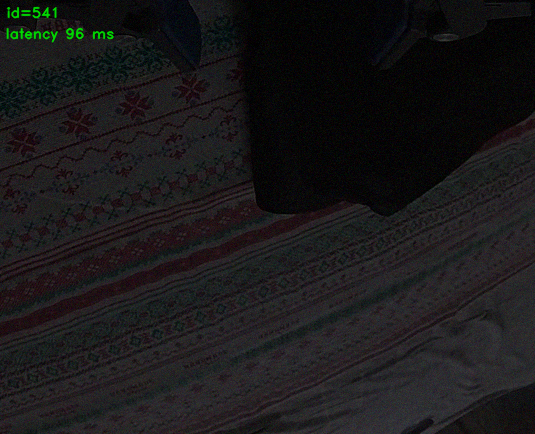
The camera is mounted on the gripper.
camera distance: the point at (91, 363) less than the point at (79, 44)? no
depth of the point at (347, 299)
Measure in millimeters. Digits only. 432
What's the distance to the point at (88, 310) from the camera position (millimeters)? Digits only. 292
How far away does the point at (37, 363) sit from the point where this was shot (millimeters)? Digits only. 306
